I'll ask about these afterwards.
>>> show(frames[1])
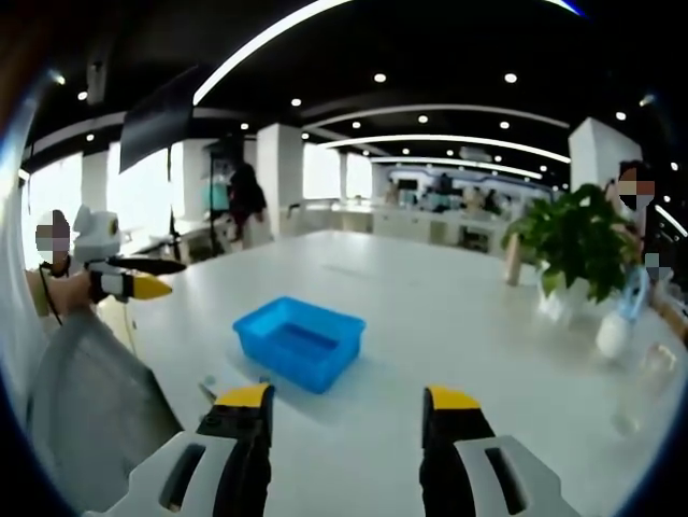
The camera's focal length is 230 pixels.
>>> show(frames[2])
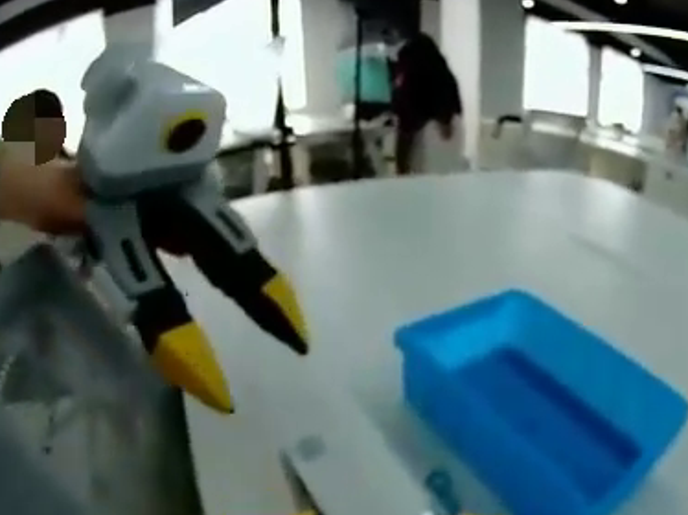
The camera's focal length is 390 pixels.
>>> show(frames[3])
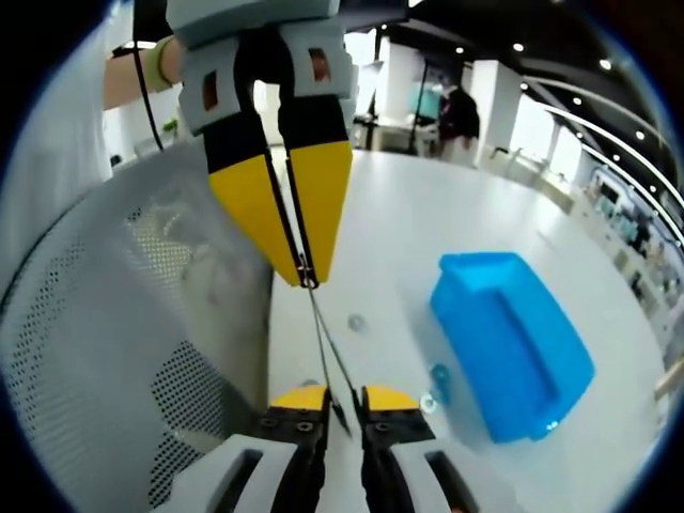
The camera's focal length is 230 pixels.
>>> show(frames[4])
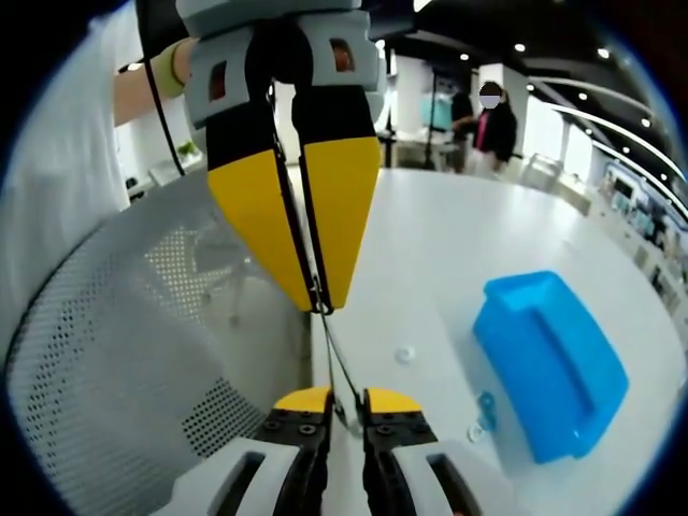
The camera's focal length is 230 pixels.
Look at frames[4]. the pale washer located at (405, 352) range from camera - 18.2 cm
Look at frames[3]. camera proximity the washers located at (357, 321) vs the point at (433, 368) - the point at (433, 368)
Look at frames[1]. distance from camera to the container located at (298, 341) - 35.9 cm
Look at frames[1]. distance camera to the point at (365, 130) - 402.7 cm
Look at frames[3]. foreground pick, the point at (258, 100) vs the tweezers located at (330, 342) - the tweezers located at (330, 342)
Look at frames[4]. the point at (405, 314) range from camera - 21.6 cm
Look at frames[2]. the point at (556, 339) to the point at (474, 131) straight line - 357.8 cm
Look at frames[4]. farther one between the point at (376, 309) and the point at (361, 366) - the point at (376, 309)
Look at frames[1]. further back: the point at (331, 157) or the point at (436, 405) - the point at (331, 157)
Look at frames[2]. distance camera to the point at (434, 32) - 399.9 cm
